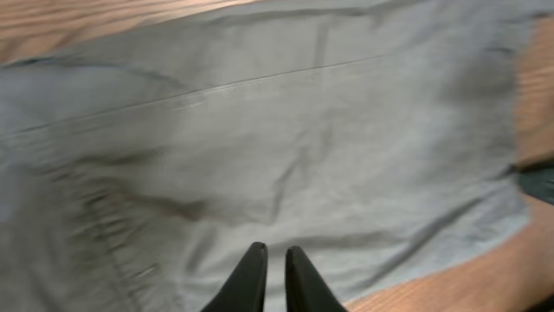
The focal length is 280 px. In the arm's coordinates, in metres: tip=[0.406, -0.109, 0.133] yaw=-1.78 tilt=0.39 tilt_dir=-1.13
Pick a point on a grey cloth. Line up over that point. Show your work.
Grey cloth: at (286, 124)
Where the gripper would land: (222, 159)
Gap right in the picture ≈ 0.055 m
Gap up in the picture ≈ 0.027 m
Picture right, in the arm's axes = (cos(yaw), sin(yaw)) = (cos(-1.78), sin(-1.78)) = (-0.208, -0.978)
Picture up, in the arm's axes = (-sin(yaw), cos(yaw)) = (0.978, -0.208)
Move = gap right × picture right + gap up × picture up = 0.055 × (-0.208, -0.978) + 0.027 × (0.978, -0.208) = (0.015, -0.059) m
Goal = tip + move = (0.406, -0.109) + (0.015, -0.059) = (0.421, -0.168) m
Distance to move = √(0.015² + (-0.059)²) = 0.061 m
Lined up before moving (within 0.02 m)? 0.061 ≥ 0.02, so no
